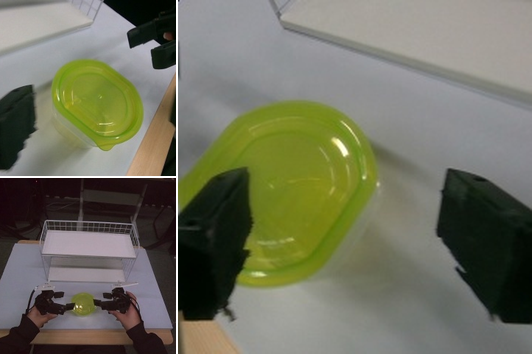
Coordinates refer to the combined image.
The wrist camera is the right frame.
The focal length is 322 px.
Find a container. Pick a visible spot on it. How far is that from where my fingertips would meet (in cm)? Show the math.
Where the fingertips would meet: pixel (338, 195), depth ≈ 11.2 cm
Container: pixel (284, 189), depth ≈ 16.6 cm
Forward = object depth − fingertip depth = 16.6 − 11.2 = 5.4 cm
Right of the fingertips ≈ -2.3 cm
Down from the fingertips ≈ 0.0 cm
Straight-line distance = √(forward² + right² + down²) = √(5.4² + (-2.3)² + 0.0²) = 5.9 cm
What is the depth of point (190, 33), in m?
0.401
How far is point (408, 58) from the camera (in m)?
0.247
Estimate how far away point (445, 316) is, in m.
0.165
